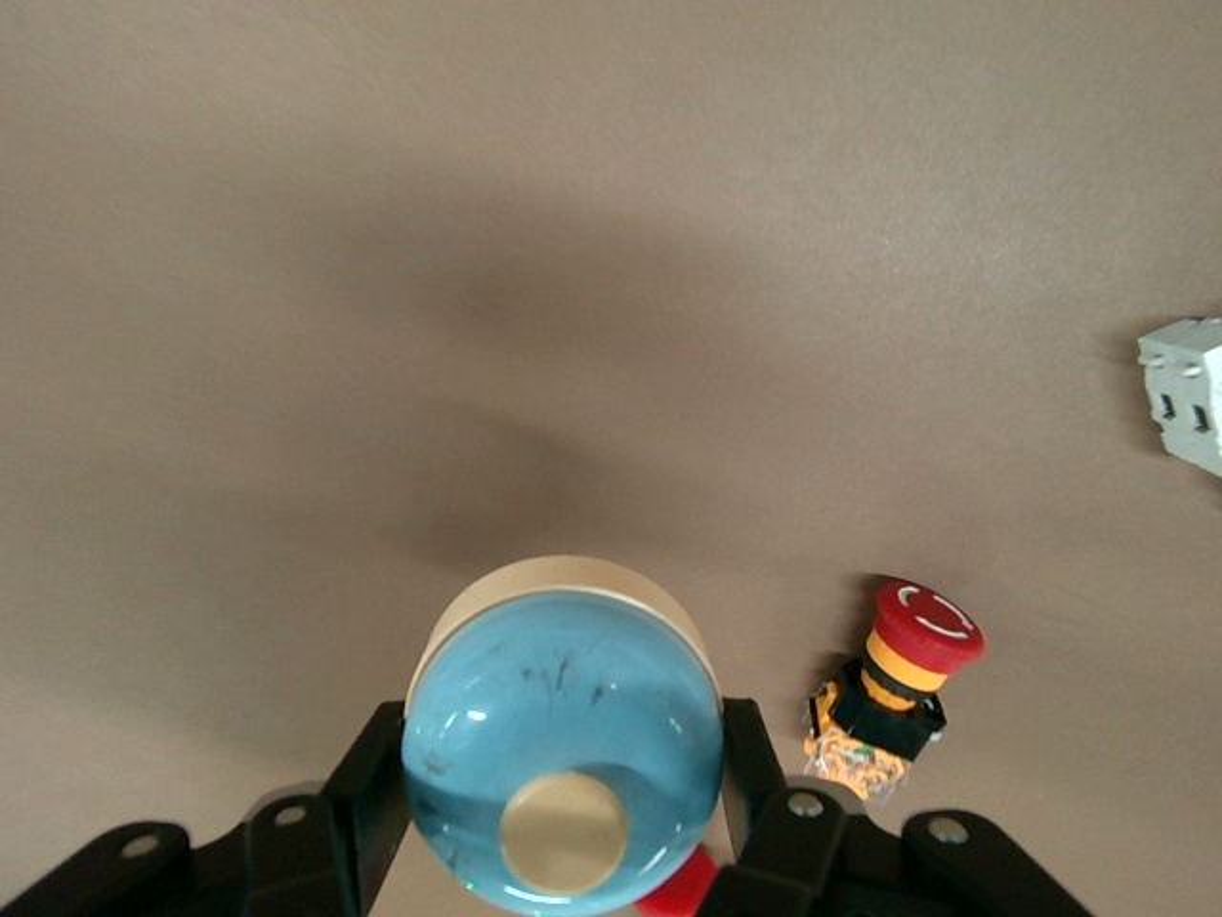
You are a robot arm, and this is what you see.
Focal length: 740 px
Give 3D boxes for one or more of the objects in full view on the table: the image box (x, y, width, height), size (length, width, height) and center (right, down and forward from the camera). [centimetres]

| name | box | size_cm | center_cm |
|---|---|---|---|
| red object | [873, 581, 112, 93] | [3.4, 1.8, 3.2] | [10.8, 5.6, 25.5] |

